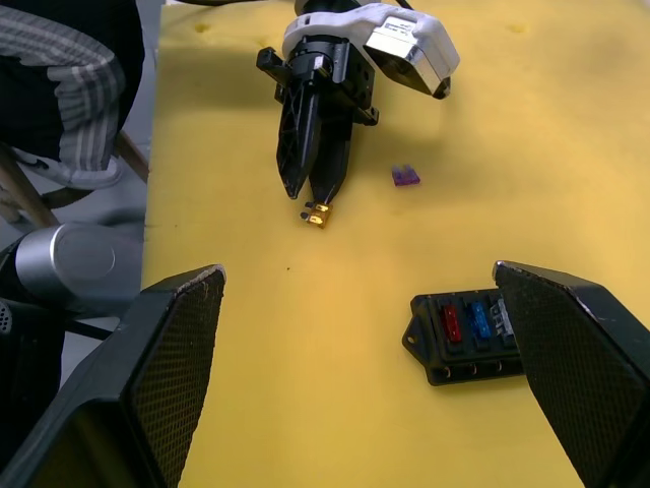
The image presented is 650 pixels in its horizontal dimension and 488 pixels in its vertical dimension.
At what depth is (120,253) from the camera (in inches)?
16.69

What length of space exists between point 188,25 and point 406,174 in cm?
24.3

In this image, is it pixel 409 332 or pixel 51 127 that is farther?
pixel 51 127

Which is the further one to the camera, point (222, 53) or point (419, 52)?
point (222, 53)

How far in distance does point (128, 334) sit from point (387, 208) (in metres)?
0.229

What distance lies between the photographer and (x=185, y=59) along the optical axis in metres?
0.336

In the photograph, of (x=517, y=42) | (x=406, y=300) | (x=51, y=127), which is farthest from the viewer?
(x=51, y=127)

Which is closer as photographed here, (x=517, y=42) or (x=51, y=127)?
(x=517, y=42)

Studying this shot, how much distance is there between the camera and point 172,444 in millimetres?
69

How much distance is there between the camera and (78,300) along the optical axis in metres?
0.375

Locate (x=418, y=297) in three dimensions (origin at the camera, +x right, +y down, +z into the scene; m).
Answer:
(0.056, 0.033, 0.234)

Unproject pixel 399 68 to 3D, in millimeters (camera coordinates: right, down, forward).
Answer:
(45, -103, 238)

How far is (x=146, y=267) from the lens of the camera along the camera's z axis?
0.792ft

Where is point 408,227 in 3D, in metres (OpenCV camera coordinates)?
(0.057, -0.009, 0.271)

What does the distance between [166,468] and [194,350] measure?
0.021 meters

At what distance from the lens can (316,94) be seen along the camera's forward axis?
0.249 meters

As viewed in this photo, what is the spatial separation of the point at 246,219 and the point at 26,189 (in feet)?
2.602

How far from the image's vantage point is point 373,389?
0.215 metres

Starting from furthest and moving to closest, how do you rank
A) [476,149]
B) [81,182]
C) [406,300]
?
[81,182] → [476,149] → [406,300]

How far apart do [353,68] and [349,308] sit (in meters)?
0.151

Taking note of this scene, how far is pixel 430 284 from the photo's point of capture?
25.0 cm

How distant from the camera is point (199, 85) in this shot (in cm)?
32.2

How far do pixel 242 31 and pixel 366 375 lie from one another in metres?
0.314
